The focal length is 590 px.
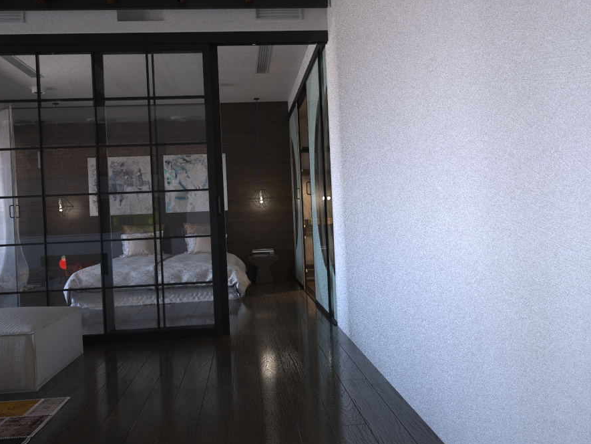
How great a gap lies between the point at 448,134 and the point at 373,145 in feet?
4.05

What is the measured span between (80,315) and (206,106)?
6.16 feet

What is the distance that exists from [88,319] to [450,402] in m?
3.32

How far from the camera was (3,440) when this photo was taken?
2.60 metres

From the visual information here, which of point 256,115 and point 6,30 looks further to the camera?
point 256,115

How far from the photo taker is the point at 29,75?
4.68 meters

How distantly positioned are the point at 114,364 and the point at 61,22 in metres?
2.68

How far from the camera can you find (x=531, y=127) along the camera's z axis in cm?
153

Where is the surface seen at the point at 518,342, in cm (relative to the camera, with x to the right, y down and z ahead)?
(63, 34, 166)

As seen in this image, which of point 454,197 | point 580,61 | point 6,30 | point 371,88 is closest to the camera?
point 580,61

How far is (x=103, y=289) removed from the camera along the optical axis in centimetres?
471

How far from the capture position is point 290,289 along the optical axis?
25.6 ft

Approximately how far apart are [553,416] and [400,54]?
1784 mm

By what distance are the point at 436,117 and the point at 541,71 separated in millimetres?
809

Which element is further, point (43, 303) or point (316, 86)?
point (316, 86)

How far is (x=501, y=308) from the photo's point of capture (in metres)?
1.76

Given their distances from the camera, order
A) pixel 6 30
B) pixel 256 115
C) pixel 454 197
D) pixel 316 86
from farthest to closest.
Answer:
pixel 256 115, pixel 316 86, pixel 6 30, pixel 454 197

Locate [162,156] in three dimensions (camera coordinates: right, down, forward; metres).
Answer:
(-1.07, -0.53, 4.76)

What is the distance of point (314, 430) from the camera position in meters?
2.57

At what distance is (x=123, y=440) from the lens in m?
2.56

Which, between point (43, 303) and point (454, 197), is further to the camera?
point (43, 303)

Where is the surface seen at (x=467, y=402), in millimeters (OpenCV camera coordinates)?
(606, 635, 2083)

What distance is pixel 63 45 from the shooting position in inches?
184
